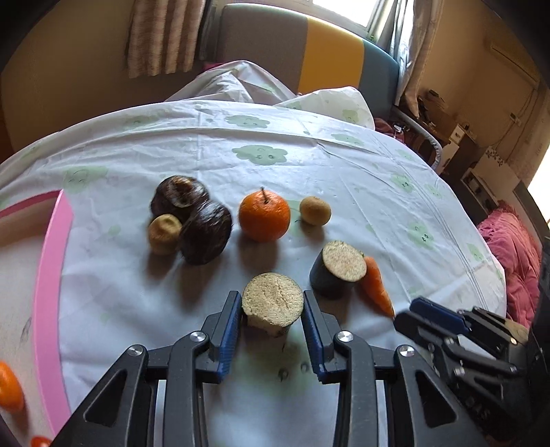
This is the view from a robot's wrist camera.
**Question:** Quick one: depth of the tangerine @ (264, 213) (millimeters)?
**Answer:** Roughly 141 mm.

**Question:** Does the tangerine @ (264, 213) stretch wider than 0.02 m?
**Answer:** yes

